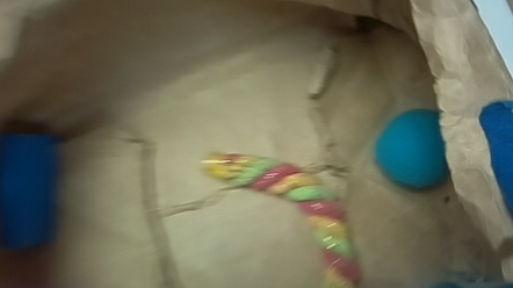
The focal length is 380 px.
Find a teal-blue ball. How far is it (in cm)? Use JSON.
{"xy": [412, 148], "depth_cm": 18.7}
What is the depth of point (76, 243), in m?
0.218
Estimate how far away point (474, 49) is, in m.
0.112
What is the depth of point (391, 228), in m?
0.211
